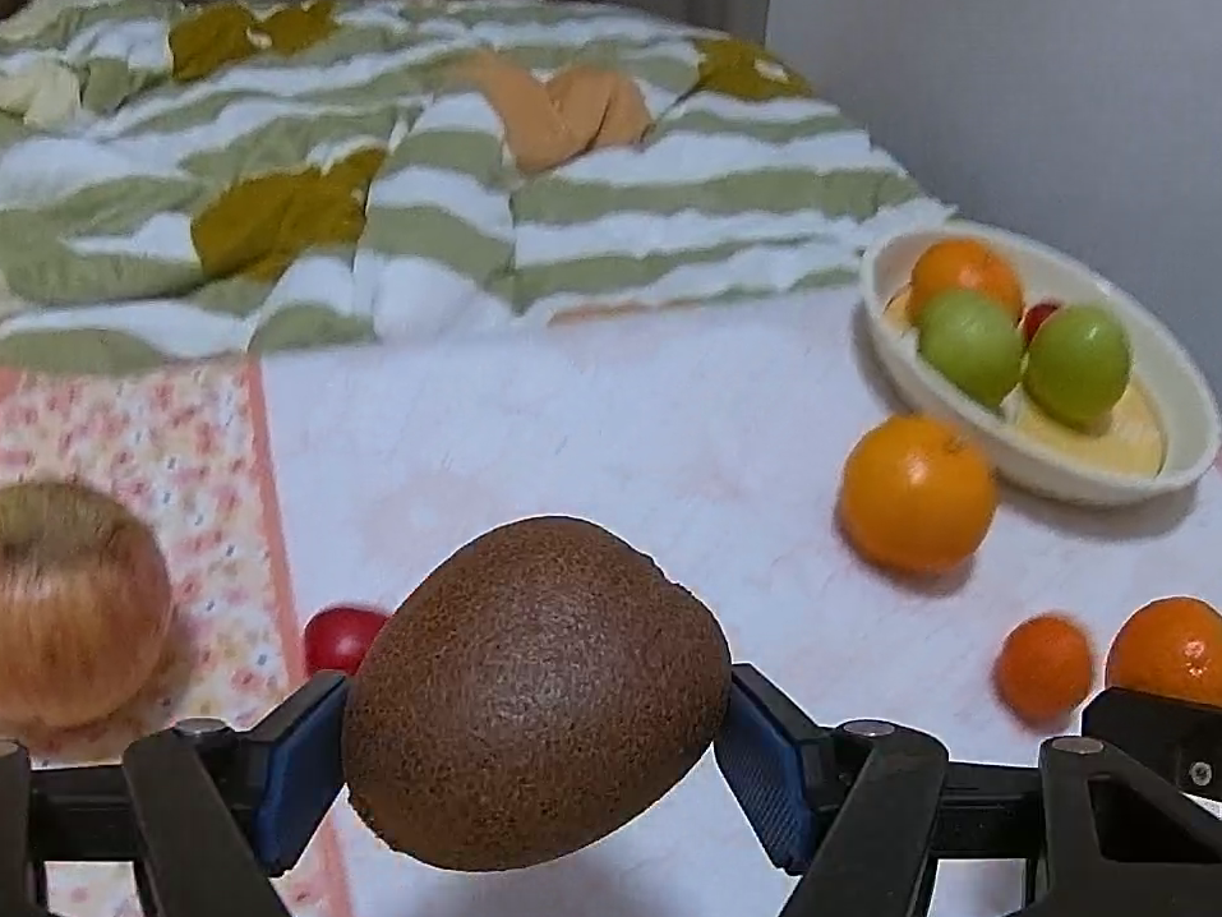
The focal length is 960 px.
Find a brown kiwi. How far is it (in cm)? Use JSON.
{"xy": [548, 680], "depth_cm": 12.7}
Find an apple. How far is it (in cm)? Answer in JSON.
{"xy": [973, 346], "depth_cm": 37.0}
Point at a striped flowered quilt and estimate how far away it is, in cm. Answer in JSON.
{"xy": [107, 179], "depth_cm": 76.2}
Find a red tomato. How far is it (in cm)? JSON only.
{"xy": [328, 634], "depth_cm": 26.0}
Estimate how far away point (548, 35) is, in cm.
116.2
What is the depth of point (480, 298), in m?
0.703
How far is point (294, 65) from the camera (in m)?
1.014
